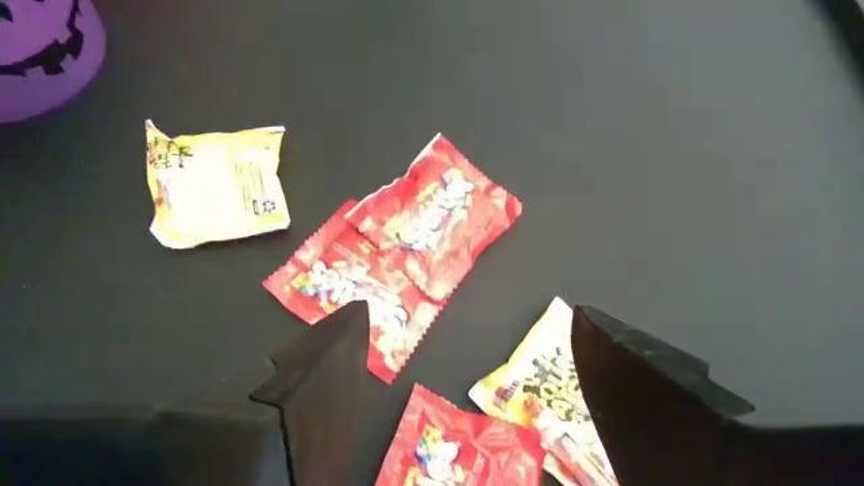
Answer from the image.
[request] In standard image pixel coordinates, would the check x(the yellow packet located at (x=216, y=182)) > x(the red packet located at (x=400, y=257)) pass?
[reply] no
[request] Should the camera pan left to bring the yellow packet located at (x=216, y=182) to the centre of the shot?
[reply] yes
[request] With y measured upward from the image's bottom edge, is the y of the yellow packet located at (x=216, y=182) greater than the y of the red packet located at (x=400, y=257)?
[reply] yes
